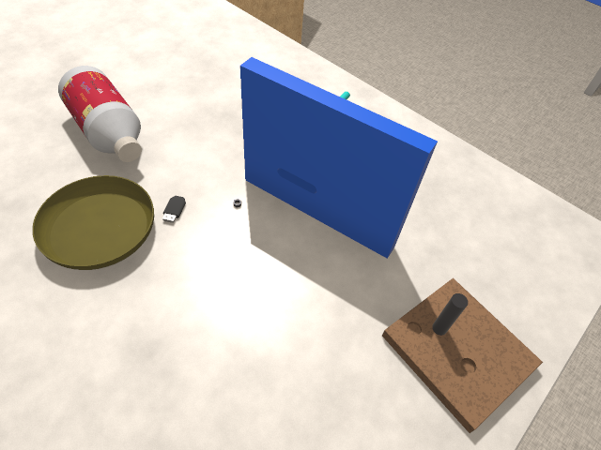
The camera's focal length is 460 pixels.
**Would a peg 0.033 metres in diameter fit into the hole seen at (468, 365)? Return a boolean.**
False

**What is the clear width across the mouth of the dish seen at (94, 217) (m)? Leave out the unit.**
0.127

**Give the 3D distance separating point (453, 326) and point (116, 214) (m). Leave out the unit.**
0.405

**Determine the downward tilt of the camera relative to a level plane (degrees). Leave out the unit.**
53

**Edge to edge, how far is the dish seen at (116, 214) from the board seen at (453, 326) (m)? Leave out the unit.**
0.279

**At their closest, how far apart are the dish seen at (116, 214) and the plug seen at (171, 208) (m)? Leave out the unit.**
0.011

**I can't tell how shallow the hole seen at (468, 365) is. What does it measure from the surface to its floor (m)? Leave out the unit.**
0.006

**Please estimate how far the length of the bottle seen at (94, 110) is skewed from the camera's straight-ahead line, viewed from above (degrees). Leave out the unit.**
41

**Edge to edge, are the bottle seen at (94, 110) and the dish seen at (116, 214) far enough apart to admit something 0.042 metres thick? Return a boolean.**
False

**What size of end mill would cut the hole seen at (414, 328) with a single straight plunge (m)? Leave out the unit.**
0.015

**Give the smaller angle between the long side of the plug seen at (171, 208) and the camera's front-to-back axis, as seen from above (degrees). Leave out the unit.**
7

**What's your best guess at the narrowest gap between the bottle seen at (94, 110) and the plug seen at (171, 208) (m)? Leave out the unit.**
0.072

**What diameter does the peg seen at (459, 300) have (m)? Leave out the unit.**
0.015

